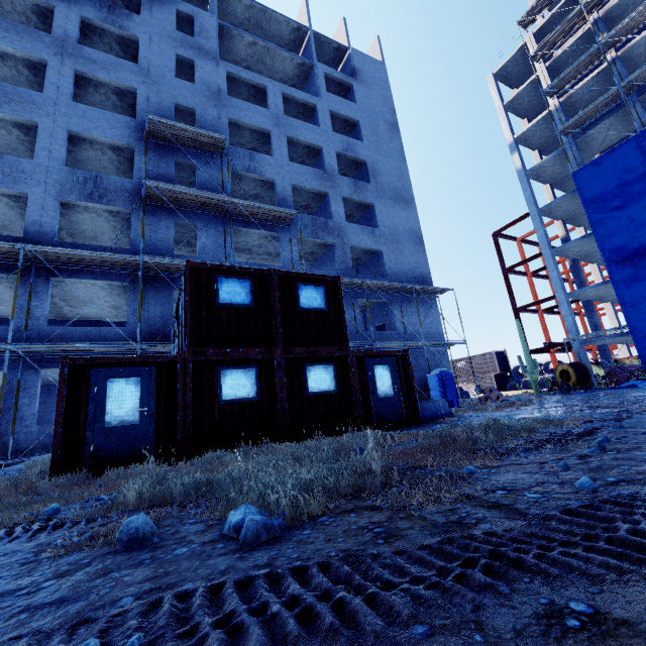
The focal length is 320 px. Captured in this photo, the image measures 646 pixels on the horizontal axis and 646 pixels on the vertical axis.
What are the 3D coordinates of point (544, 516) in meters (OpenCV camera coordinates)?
(1.52, 1.33, 2.22)

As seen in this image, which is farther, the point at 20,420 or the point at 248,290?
the point at 20,420

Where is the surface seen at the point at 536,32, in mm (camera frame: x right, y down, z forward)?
(19394, -26364, 29344)

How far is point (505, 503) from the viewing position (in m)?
2.56

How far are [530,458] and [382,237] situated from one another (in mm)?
21926

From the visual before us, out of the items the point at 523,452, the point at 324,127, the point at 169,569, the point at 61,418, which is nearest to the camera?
the point at 169,569

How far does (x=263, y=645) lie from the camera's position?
3.97 ft

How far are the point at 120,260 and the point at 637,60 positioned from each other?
3832 cm

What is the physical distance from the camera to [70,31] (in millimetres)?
17609

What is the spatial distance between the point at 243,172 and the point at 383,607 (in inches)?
878

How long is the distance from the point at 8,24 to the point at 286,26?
1957 centimetres

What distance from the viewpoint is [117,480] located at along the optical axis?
17.9ft

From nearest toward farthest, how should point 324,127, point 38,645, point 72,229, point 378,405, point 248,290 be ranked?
point 38,645
point 248,290
point 378,405
point 72,229
point 324,127

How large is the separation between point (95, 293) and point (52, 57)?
1240cm

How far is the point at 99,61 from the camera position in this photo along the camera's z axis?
1791cm

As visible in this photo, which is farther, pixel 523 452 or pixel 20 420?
pixel 20 420

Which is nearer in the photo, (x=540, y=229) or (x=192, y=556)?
(x=192, y=556)

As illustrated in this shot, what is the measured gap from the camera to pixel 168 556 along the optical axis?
2285mm

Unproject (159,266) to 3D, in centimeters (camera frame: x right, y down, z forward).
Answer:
(-782, -269, 1549)

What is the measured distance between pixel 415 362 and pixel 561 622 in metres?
21.9

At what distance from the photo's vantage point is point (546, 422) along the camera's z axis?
23.5 ft

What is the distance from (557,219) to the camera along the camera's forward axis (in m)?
30.3

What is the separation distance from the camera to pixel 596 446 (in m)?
4.05
